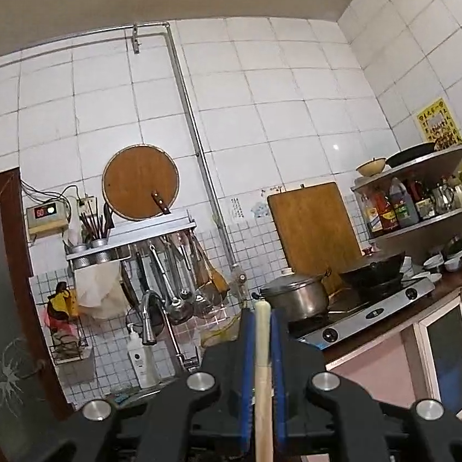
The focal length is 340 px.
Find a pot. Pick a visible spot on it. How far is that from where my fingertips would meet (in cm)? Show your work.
Where the fingertips would meet: pixel (263, 321), depth ≈ 12.9 cm
Pot: pixel (303, 297), depth ≈ 121.4 cm
Ahead = object depth − fingertip depth = 121.4 − 12.9 = 108.5 cm
Right of the fingertips ≈ 15.6 cm
Down from the fingertips ≈ 21.7 cm
Straight-line distance = √(ahead² + right² + down²) = √(108.5² + 15.6² + 21.7²) = 111.7 cm
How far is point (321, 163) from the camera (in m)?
1.870
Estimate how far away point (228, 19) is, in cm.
191.6
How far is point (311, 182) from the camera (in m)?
1.815
